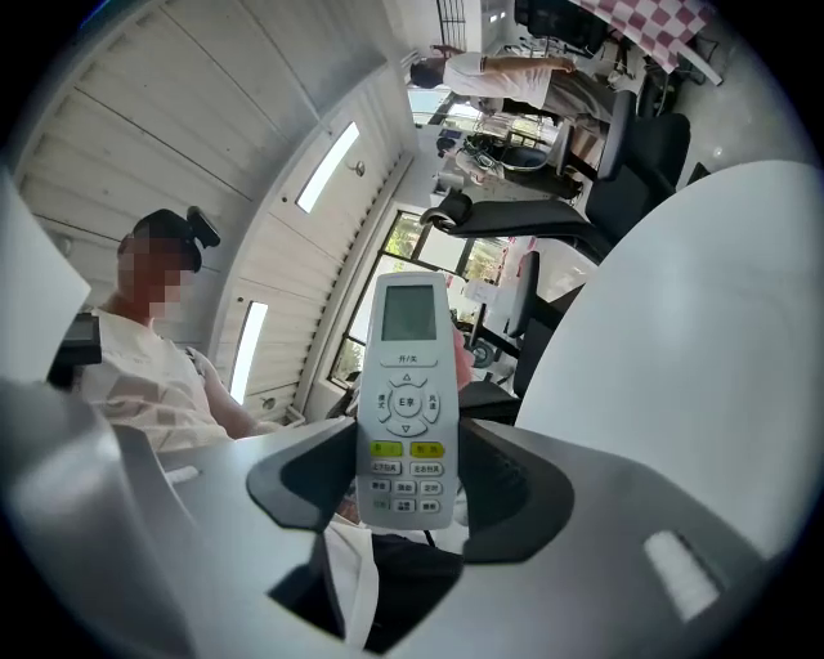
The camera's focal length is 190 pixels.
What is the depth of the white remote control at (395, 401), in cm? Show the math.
True span: about 4.9 cm
Opposite edges: (359, 401), (457, 401)
Span in pixels = 457 - 359 = 98 px
Distance from the camera = focal length * true span / span in pixels = 190 * 4.9 / 98 = 9.5 cm
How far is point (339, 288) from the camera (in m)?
3.28
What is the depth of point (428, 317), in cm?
10.4
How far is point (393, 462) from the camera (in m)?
0.08
